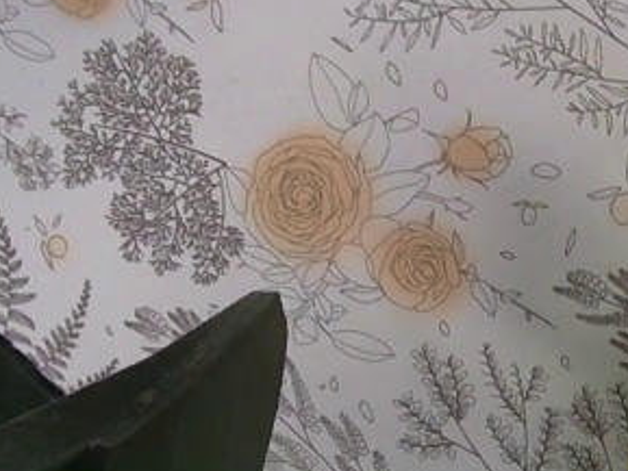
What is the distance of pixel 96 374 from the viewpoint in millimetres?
303

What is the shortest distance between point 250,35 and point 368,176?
58 mm

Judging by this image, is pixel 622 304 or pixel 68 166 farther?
pixel 68 166

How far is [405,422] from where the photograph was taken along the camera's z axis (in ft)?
0.866

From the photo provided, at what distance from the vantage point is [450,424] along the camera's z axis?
10.18 inches

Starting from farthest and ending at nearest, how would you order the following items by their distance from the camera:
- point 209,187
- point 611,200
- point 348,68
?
point 209,187
point 348,68
point 611,200

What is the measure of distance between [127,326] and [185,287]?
0.084ft

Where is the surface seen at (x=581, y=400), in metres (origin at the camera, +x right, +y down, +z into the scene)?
(0.078, 0.049, 0.243)

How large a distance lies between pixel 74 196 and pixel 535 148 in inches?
6.05

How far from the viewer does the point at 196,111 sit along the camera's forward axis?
0.281 meters

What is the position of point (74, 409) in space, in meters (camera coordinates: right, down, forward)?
(-0.025, 0.019, 0.098)

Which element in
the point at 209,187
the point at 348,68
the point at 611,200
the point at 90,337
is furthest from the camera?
the point at 90,337

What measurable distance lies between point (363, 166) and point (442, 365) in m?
0.065

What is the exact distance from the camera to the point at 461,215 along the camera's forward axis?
0.251m

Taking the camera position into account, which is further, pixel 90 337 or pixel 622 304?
pixel 90 337

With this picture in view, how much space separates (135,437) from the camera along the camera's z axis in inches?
3.51

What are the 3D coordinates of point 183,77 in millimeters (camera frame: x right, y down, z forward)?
(-41, -51, 281)

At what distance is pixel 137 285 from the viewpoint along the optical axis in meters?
0.294

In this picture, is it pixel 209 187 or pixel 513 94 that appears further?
pixel 209 187

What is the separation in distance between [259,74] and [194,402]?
0.180 m

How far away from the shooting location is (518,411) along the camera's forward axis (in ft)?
0.822

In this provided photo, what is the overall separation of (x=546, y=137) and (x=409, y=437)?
0.330ft

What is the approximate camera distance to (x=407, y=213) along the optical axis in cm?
25.8
